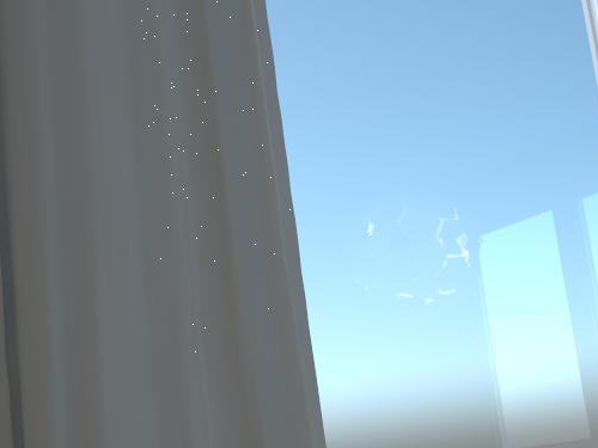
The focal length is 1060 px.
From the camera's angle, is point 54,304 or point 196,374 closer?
point 54,304

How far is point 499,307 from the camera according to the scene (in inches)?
67.8

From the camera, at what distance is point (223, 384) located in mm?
1190

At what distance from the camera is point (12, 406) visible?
113 cm

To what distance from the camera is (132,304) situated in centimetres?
116

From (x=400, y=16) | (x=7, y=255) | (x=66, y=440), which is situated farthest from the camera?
(x=400, y=16)

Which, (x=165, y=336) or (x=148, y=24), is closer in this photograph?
(x=165, y=336)

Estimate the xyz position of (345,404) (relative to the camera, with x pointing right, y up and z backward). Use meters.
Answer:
(0.07, -0.26, -1.51)

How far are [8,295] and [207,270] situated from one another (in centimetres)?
22

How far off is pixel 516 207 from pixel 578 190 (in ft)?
0.57

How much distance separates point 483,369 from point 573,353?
21 centimetres

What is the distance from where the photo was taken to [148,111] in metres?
1.24

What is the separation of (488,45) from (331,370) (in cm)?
71

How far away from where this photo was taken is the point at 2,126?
1156 mm

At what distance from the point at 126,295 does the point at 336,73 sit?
65 centimetres

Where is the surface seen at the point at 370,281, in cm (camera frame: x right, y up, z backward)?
(11, -9, -159)

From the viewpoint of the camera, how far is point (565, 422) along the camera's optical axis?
1.74 metres

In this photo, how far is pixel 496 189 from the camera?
179 centimetres

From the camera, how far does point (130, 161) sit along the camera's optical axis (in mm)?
1213

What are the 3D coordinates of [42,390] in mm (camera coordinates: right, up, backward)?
(-251, -163, -1067)

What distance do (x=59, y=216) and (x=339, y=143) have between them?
594mm

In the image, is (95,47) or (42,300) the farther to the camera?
(95,47)

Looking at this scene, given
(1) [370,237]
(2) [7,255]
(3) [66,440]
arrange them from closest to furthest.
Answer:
(3) [66,440] < (2) [7,255] < (1) [370,237]
